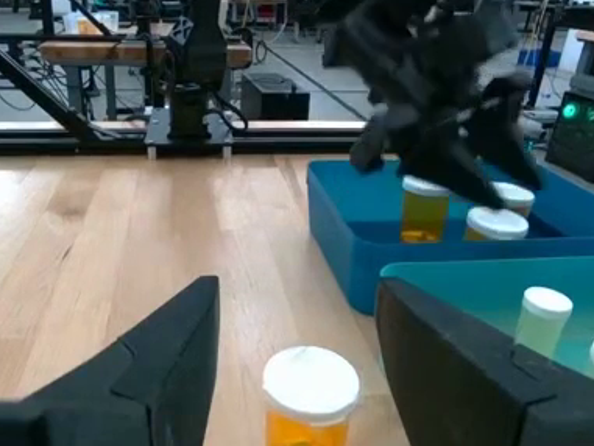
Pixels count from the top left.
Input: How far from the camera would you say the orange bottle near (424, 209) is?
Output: Roughly 46.6 cm.
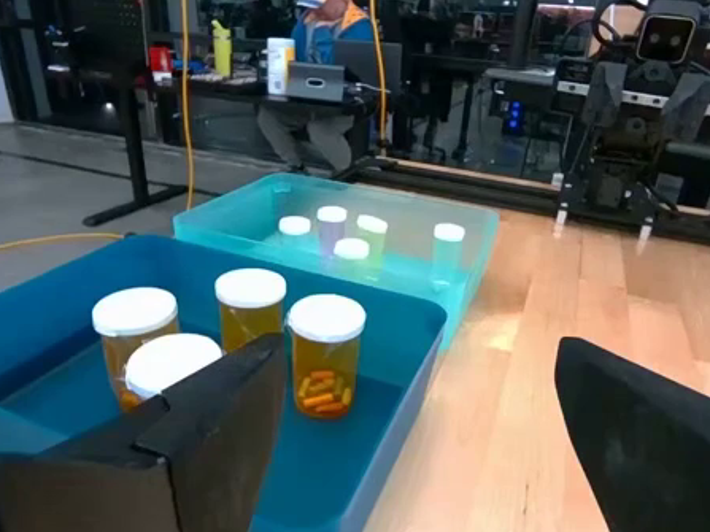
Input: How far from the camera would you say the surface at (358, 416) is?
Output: Roughly 34.0 cm.
